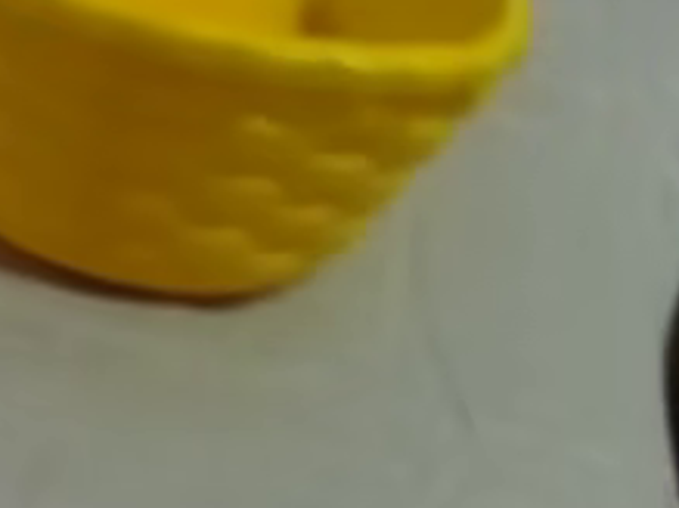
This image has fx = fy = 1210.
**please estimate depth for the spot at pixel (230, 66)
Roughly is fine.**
29 centimetres or so.

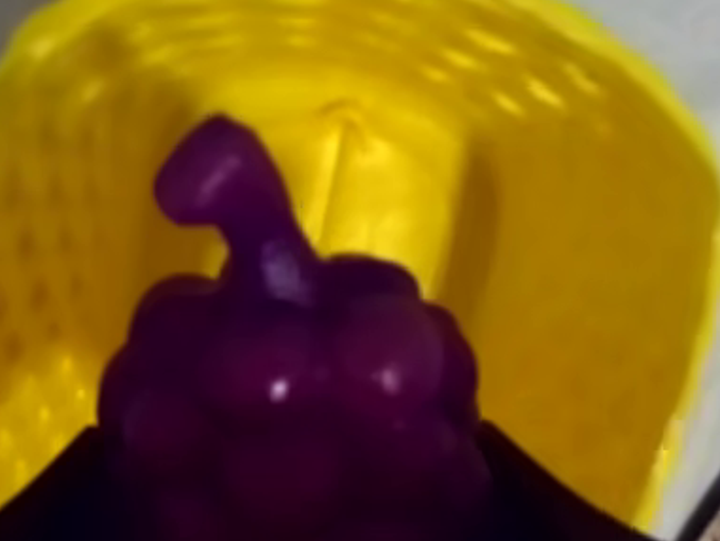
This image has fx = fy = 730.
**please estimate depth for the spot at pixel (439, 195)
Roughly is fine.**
27 centimetres or so.

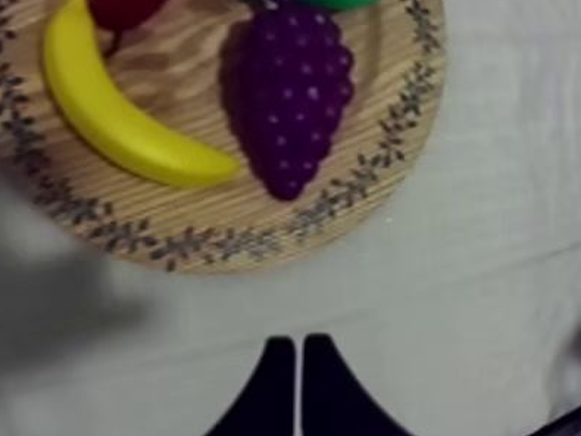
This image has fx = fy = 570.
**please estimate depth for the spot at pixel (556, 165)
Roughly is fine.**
45 centimetres or so.

